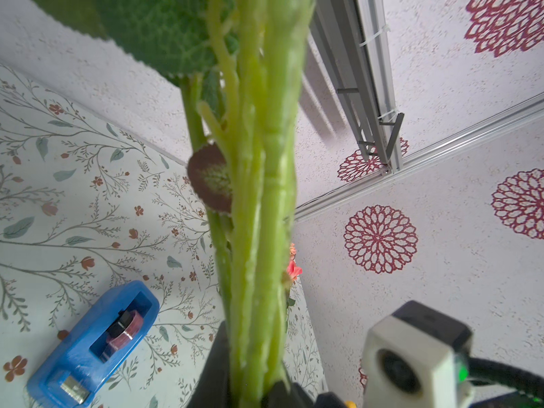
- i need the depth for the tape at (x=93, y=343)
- 21.2 cm
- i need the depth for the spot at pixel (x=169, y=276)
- 33.7 cm
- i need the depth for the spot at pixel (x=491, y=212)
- 66.6 cm
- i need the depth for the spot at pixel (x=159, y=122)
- 40.6 cm
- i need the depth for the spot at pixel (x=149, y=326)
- 24.5 cm
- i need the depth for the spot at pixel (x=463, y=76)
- 52.4 cm
